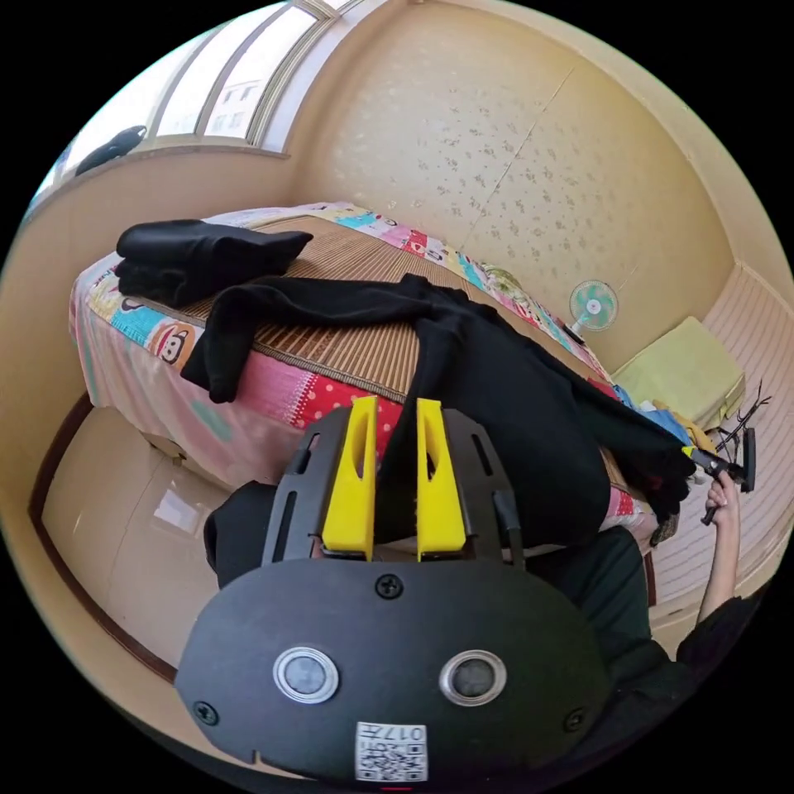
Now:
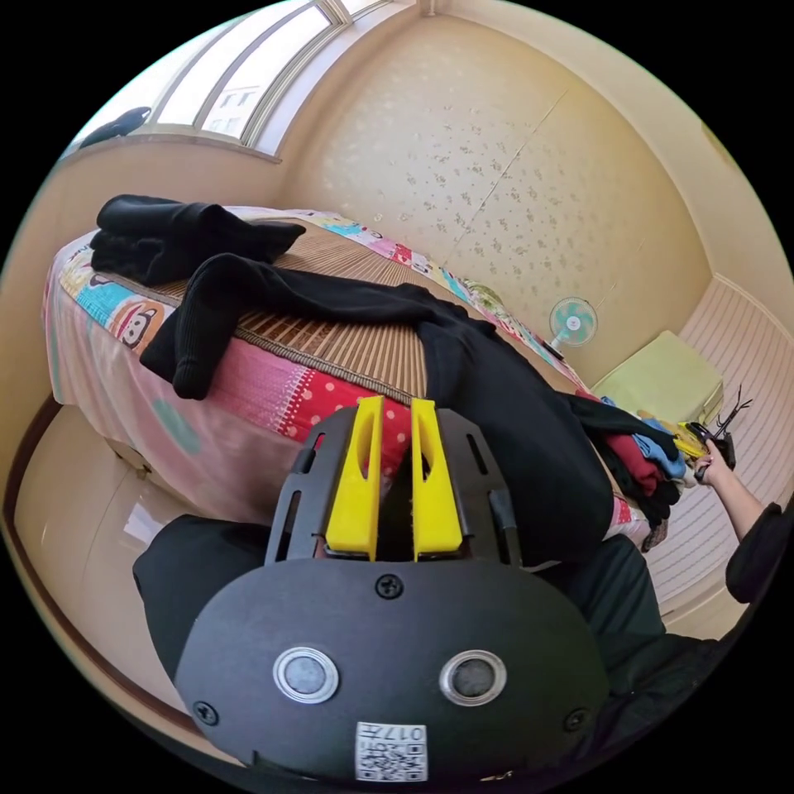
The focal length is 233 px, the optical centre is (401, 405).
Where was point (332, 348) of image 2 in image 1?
[333, 353]
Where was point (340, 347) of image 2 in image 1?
[340, 352]
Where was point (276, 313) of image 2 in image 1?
[287, 325]
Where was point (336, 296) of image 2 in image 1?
[340, 302]
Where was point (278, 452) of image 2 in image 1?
[292, 439]
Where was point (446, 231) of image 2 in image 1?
[461, 214]
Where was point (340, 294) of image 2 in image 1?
[344, 300]
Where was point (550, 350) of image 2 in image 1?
[570, 334]
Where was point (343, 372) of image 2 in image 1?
[340, 375]
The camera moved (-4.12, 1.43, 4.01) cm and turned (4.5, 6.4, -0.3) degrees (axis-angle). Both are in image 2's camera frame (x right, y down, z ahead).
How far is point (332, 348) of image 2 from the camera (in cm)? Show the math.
In image 1: (333, 353)
Lens distortion: small
Without the rotation = (333, 353) rotated by (-4.5, -6.4, 0.3) degrees = (305, 370)
Shift in x = 305 − 332 = -27 px
Pixels from centre = 305 − 401 = -96 px
Depth = (focal length × move right − pixels from centre × move ahead) / shift = (233 × (-4.12) − (-96) × 4.01) / (-27) = (-959.96 − (-384.96)) / (-27) = -575 / (-27) = 21.3 cm
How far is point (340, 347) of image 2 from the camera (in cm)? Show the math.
In image 1: (340, 352)
Lens distortion: small
Without the rotation = (340, 352) rotated by (-4.5, -6.4, 0.3) degrees = (313, 369)
Shift in x = 313 − 340 = -27 px
Pixels from centre = 313 − 401 = -88 px
Depth = (focal length × move right − pixels from centre × move ahead) / shift = (233 × (-4.12) − (-88) × 4.01) / (-27) = (-959.96 − (-352.88)) / (-27) = -607.08 / (-27) = 22.5 cm
